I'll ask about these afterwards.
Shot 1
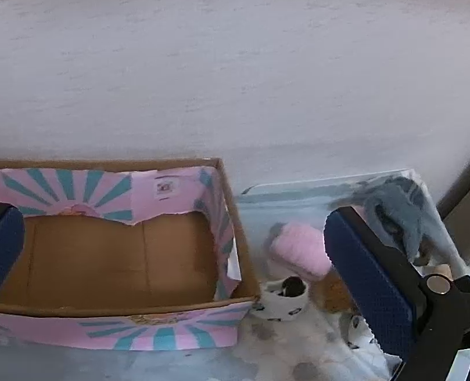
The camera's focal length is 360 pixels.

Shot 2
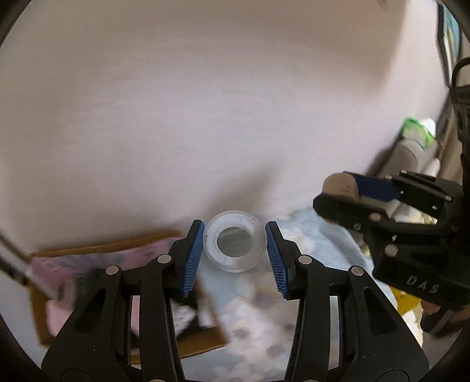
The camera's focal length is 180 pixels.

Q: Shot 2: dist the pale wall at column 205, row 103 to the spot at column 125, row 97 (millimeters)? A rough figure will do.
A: 108
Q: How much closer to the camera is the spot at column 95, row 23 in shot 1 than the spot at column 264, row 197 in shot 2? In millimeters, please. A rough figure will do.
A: 181
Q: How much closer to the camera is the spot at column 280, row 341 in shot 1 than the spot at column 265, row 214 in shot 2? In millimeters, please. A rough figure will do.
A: 92
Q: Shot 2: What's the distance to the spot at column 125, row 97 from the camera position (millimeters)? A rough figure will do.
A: 170
